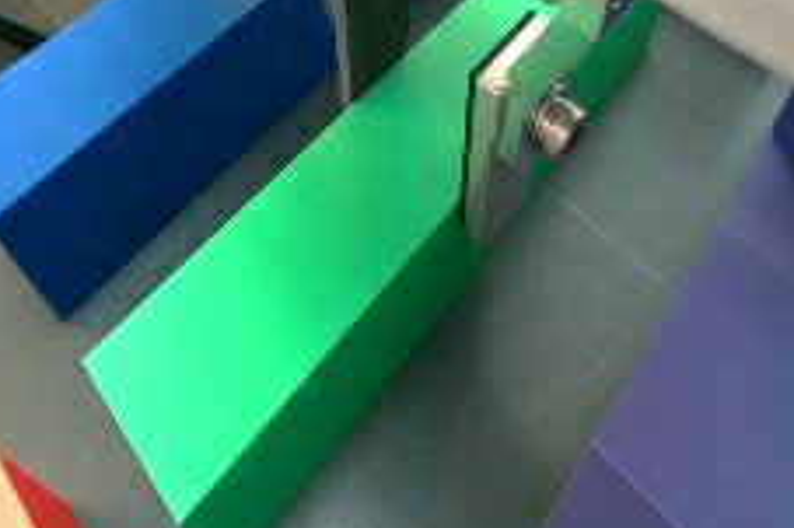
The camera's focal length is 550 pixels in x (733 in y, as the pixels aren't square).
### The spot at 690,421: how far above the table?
Roughly 6.6 cm

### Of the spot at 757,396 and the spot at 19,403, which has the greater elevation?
The spot at 757,396

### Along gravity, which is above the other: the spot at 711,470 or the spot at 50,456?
The spot at 711,470

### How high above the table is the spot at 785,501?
Roughly 6.6 cm

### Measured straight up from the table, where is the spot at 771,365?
Roughly 6.6 cm

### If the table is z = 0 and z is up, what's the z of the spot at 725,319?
Roughly 6.6 cm

